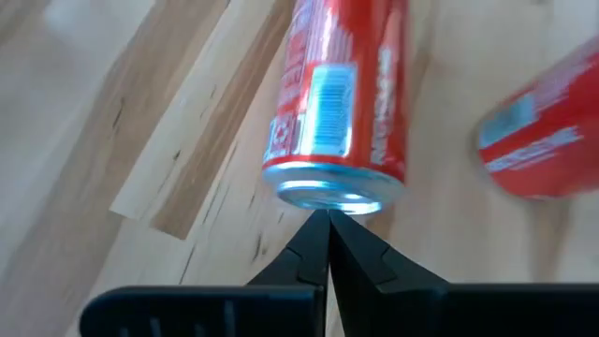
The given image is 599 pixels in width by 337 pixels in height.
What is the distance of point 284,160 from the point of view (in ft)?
0.393

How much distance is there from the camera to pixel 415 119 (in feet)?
0.643

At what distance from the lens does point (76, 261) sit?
0.498 feet

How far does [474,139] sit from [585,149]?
70 mm

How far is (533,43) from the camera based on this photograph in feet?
0.740

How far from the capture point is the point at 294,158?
0.387 ft

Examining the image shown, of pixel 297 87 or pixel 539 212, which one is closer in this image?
pixel 297 87

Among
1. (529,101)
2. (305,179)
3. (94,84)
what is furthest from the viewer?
(94,84)

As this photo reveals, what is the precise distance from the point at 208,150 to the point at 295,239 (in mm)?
113

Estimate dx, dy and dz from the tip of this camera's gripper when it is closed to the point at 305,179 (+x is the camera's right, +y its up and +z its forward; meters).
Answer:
(-0.009, 0.016, 0.009)

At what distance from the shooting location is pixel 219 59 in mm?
194

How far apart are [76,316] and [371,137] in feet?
0.531

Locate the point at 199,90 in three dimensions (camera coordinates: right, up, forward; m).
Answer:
(-0.062, 0.050, 0.186)

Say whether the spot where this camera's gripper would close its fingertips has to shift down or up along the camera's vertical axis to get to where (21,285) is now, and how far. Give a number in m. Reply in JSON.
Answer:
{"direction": "down", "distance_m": 0.037}

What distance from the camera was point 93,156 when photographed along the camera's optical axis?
167mm

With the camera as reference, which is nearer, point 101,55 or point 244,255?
point 244,255

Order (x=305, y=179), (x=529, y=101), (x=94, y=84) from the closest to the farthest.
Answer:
(x=305, y=179), (x=529, y=101), (x=94, y=84)

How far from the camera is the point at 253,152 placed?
0.585 feet

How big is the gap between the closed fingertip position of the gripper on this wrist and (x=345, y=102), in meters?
0.048

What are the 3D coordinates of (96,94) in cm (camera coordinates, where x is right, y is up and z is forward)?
(-12.1, 4.6, 17.8)

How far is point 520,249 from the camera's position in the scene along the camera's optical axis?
7.02 inches

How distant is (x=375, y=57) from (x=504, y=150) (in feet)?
0.311

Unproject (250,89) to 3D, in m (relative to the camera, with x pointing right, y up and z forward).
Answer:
(-0.032, 0.051, 0.190)

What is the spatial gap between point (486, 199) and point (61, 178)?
9.64 inches

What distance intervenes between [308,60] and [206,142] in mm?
81

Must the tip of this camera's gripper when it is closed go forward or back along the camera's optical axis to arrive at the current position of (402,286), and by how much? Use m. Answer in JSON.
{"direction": "back", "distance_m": 0.053}

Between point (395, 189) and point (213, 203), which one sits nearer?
point (395, 189)
